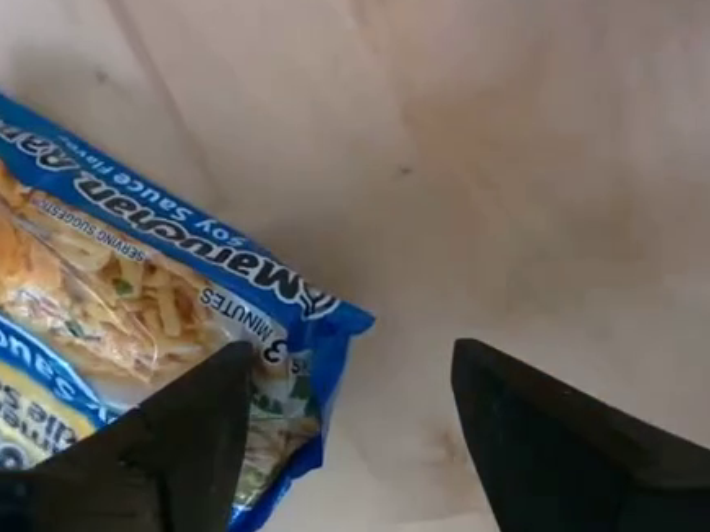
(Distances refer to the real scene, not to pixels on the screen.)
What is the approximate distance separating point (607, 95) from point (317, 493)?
4.71 inches

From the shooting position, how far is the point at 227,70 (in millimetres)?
111

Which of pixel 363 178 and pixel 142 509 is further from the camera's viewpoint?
pixel 363 178

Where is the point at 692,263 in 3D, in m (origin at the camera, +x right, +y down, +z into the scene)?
(0.062, 0.000, 0.104)

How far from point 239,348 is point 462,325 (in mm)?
50

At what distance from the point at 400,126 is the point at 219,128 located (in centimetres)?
4.0

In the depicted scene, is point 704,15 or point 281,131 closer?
point 704,15

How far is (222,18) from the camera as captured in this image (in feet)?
0.352

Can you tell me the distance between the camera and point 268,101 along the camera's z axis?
0.365 feet

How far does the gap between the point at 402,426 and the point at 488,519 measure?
0.033 m

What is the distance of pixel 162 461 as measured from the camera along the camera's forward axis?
5.8cm

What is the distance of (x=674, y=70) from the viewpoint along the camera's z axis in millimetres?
93

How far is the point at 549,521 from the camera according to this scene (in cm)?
7.6

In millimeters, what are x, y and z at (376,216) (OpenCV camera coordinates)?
(4, -11, 115)

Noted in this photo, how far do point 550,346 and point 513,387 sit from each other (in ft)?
0.116

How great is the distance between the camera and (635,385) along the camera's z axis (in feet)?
0.376

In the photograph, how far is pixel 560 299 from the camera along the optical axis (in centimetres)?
11.2

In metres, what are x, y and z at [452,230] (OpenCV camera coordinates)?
(0.020, -0.007, 0.112)

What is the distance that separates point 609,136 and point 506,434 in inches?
2.19

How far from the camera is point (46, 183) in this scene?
10.2 centimetres

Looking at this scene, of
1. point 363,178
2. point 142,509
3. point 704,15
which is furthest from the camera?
point 363,178

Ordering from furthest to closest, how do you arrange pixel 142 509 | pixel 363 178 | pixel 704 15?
pixel 363 178
pixel 704 15
pixel 142 509
